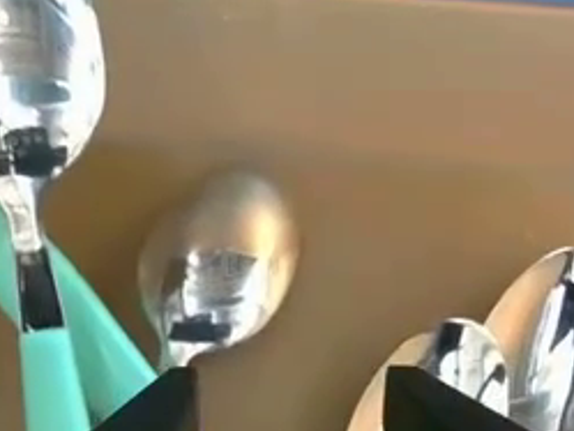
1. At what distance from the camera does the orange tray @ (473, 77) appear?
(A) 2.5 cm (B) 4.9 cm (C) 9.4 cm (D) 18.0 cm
D
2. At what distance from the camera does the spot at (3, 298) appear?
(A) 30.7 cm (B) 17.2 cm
B
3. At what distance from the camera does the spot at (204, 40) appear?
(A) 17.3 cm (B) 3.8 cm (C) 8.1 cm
A
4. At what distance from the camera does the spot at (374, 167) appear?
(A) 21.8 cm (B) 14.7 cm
A
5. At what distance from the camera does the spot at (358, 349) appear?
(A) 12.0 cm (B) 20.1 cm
B
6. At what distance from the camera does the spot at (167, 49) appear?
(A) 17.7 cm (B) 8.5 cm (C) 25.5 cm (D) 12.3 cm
A
